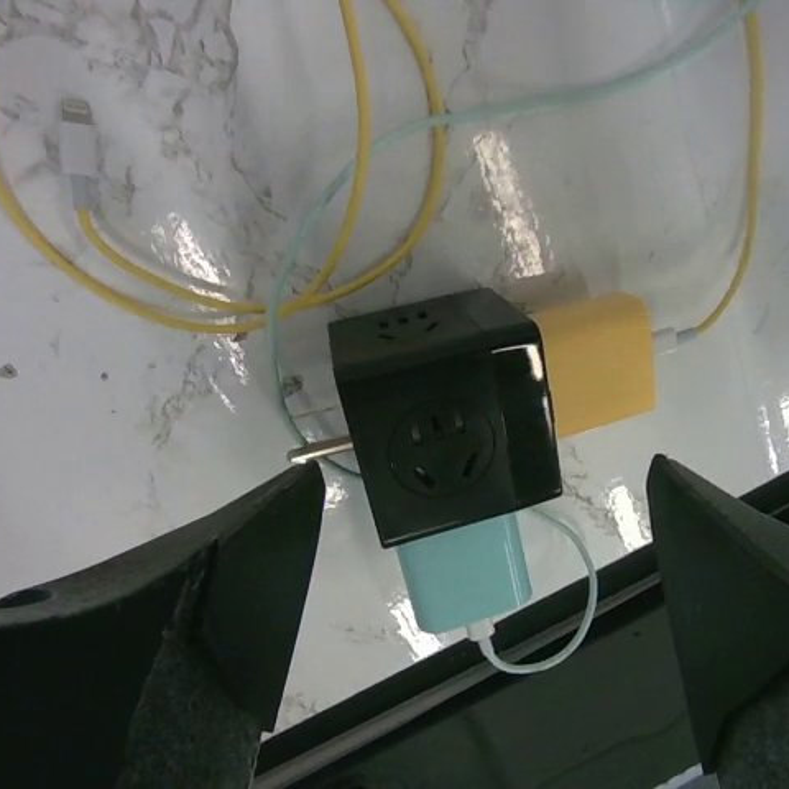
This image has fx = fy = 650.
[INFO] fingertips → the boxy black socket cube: 3.8 centimetres
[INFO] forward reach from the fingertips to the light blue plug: 0.9 centimetres
